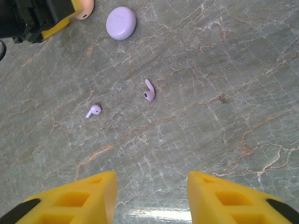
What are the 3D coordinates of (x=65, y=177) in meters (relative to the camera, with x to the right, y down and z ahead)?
(-0.150, 0.119, 0.318)

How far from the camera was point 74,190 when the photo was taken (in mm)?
70

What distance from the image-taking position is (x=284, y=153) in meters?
0.194

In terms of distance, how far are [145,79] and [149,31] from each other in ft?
0.245

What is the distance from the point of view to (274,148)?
198 millimetres

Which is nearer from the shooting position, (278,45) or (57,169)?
(278,45)

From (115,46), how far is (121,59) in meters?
0.027

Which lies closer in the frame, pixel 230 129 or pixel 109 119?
pixel 230 129

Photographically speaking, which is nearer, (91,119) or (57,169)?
(91,119)

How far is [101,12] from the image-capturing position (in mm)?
314

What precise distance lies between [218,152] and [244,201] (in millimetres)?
163

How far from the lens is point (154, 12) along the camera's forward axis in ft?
0.892

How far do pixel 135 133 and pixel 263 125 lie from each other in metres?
0.163

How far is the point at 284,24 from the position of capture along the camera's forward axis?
0.204m

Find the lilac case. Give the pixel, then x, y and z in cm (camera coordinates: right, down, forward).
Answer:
(121,22), at (-4.5, -13.1, 27.1)

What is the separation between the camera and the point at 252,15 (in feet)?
0.715

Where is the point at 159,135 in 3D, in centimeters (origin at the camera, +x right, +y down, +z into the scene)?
(1.1, 3.5, 25.4)

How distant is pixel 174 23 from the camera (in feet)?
0.846
